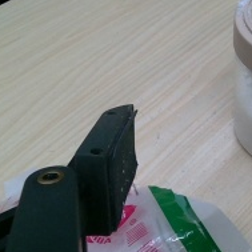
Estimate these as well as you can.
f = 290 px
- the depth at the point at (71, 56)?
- around 32.5 cm
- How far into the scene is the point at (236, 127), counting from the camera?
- around 19.4 cm
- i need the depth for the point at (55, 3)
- around 41.6 cm
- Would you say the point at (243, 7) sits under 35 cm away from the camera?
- yes
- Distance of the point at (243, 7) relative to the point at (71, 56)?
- around 21.6 cm
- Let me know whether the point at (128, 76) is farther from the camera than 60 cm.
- no
